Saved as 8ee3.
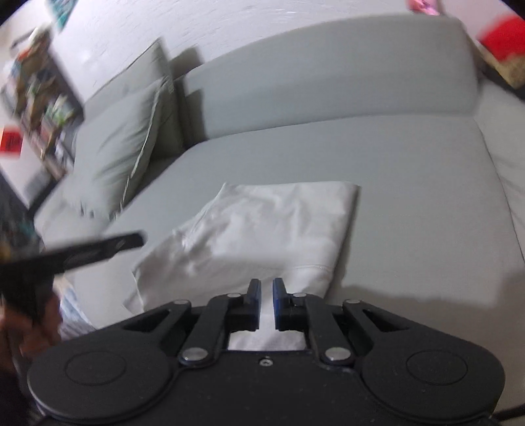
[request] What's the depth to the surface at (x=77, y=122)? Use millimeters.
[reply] 1237 millimeters.
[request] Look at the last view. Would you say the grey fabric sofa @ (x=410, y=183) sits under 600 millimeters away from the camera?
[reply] Yes.
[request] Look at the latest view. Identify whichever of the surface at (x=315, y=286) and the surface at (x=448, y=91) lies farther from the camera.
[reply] The surface at (x=448, y=91).
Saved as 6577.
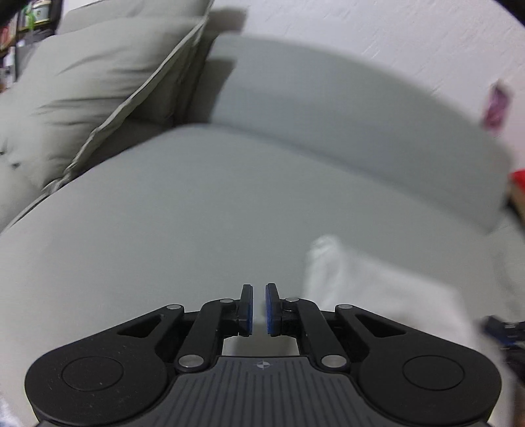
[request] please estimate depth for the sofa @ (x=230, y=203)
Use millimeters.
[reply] 305 millimeters.
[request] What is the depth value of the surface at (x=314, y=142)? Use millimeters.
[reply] 506 millimeters.
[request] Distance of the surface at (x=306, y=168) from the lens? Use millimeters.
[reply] 420 millimeters.
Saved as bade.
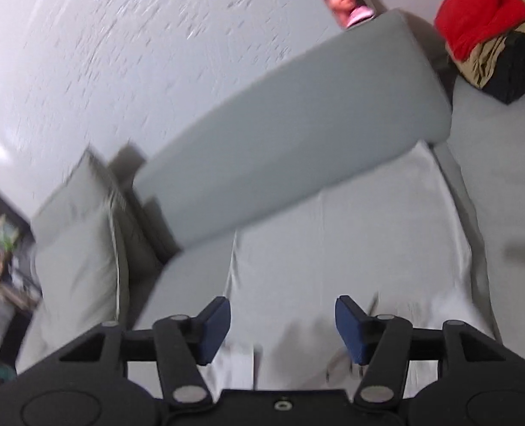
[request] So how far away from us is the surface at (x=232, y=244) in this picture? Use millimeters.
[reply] 727 millimeters.
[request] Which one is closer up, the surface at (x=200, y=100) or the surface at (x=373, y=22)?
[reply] The surface at (x=373, y=22).
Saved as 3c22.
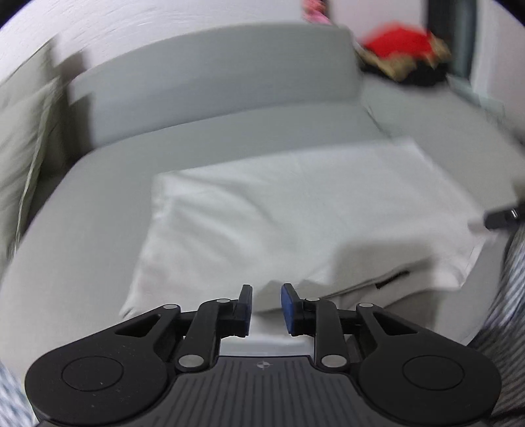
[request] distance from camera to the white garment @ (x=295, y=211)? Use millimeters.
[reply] 296 millimeters.
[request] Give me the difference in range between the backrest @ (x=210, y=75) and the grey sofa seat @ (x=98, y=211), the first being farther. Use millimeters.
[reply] 213 millimeters.
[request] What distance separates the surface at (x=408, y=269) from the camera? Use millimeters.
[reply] 225 millimeters.
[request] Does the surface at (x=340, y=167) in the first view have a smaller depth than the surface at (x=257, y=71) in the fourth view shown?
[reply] Yes.
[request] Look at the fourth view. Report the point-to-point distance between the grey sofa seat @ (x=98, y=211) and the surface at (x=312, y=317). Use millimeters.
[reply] 362 millimeters.
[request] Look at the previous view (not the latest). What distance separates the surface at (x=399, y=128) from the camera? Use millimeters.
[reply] 531 millimeters.
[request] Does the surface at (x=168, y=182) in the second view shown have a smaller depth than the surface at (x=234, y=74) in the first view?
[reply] Yes.
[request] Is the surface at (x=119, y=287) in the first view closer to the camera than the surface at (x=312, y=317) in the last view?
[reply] No.
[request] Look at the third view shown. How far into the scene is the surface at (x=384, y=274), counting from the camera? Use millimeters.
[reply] 388 millimeters.
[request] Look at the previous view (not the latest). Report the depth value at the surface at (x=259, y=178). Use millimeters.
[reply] 715 millimeters.
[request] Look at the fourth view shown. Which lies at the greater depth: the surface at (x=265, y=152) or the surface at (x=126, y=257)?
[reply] The surface at (x=265, y=152).
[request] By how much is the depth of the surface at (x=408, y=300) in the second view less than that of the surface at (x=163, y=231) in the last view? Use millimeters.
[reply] 50 millimeters.
